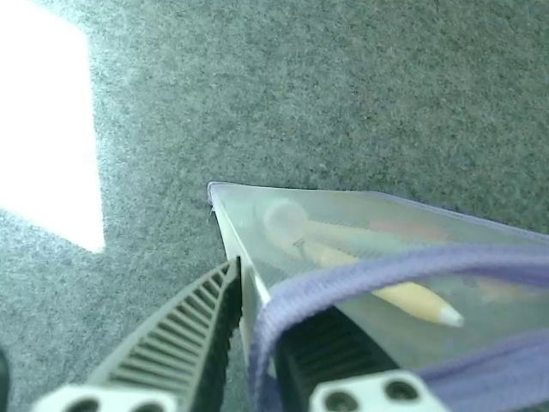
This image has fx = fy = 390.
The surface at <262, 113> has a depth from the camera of 30.8 centimeters.
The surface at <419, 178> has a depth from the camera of 32.8 centimeters.
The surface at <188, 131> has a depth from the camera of 29.3 centimeters.
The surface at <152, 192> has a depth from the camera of 27.9 centimeters.
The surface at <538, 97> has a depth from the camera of 37.1 centimeters.
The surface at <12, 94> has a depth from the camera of 27.1 centimeters.
